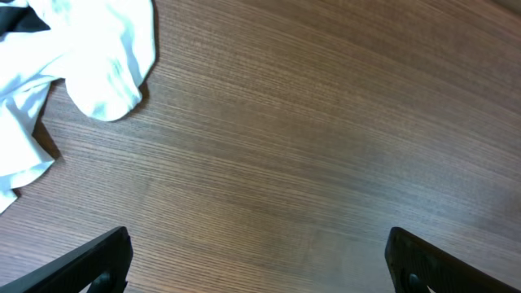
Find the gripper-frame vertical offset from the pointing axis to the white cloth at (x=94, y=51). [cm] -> 4.9 centimetres up
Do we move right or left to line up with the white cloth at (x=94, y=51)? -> Left
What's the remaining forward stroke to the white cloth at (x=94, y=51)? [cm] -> 15.0 centimetres
